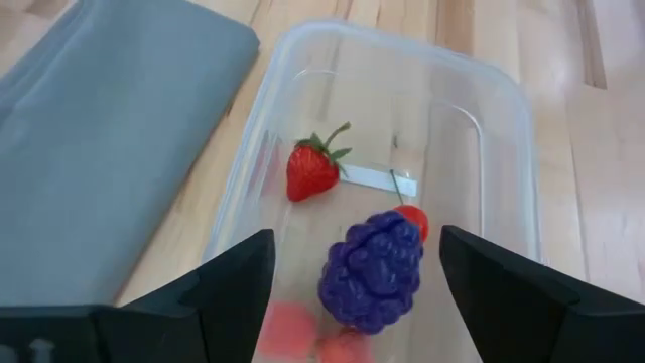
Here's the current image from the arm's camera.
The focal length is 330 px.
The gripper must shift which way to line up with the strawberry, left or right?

Left.

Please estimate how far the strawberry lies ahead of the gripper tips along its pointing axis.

8.0 cm.

